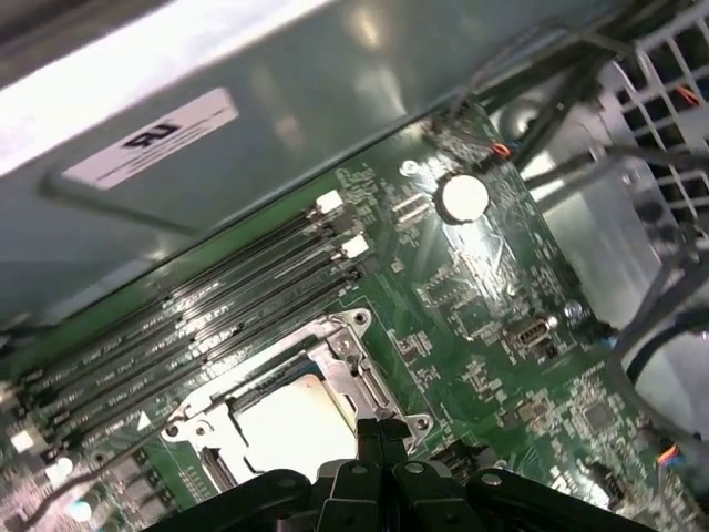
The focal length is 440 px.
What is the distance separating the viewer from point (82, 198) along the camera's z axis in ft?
0.276

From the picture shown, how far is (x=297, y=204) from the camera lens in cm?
18.8

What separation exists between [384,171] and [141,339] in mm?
127

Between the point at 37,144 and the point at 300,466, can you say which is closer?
the point at 37,144

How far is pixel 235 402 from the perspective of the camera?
0.609 feet

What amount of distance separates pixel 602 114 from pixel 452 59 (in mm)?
122

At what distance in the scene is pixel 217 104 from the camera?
0.258 ft

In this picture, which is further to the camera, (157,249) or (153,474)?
(153,474)

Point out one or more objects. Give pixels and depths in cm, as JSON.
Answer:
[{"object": "cover", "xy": [346, 365], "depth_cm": 19.0}, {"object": "cpu", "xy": [291, 431], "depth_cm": 18.5}]

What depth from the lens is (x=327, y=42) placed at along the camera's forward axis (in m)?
0.082

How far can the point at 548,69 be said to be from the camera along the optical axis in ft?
0.707

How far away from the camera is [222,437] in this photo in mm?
185

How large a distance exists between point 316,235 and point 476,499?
0.381ft

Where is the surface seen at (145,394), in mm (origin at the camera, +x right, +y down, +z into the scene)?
(-88, 52, 186)

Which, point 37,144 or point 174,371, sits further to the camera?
point 174,371

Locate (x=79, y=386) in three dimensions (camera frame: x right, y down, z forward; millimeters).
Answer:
(-114, 48, 181)

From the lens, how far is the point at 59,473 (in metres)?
0.183

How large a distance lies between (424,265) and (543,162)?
0.083 m
